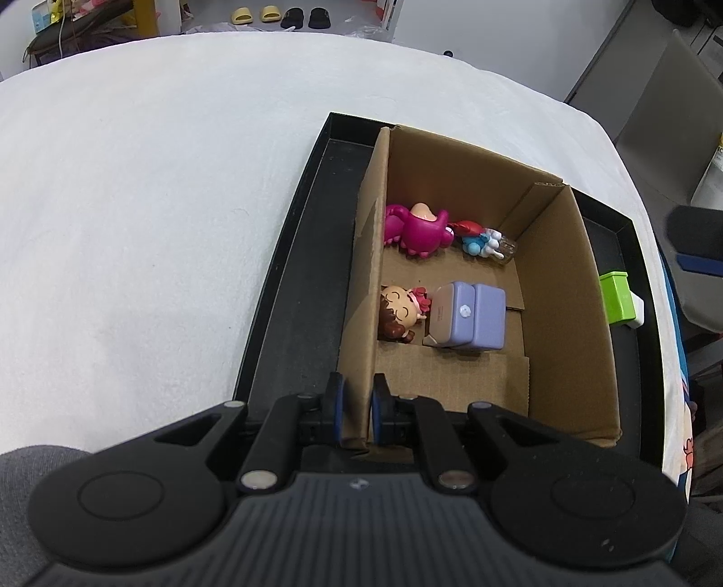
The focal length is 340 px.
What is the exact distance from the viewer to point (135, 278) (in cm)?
23.0

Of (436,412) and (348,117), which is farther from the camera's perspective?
(348,117)

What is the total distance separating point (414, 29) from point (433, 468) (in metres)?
1.568

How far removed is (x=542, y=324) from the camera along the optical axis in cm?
23.2

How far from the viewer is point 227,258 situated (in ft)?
0.822

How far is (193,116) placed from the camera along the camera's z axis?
1.029 ft

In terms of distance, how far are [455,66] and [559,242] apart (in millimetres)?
428

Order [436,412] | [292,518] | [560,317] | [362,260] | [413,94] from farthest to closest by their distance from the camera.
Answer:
1. [413,94]
2. [560,317]
3. [362,260]
4. [436,412]
5. [292,518]

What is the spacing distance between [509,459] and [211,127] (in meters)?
0.386

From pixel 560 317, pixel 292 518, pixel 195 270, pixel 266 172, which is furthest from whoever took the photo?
pixel 266 172

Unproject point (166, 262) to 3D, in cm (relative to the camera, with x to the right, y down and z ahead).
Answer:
(-15.5, -3.2, 24.0)

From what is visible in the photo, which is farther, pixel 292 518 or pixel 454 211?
pixel 454 211

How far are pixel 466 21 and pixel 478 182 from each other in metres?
1.363

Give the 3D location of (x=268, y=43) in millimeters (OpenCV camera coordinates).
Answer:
(-142, -413, 405)

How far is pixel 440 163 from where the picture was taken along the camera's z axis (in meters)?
0.221

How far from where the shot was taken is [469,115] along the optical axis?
0.391 metres

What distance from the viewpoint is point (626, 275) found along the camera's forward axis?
0.258 metres

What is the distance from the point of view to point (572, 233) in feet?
0.685

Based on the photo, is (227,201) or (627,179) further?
(627,179)

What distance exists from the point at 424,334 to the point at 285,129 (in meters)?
0.255

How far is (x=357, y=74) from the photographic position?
1.278 ft

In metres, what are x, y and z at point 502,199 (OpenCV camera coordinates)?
(0.114, -0.082, 0.242)

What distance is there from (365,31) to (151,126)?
1161 millimetres
